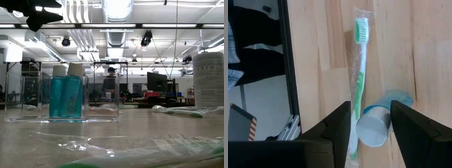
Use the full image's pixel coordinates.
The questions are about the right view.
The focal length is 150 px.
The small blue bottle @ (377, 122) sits 1.1 centimeters from the gripper's fingertips.
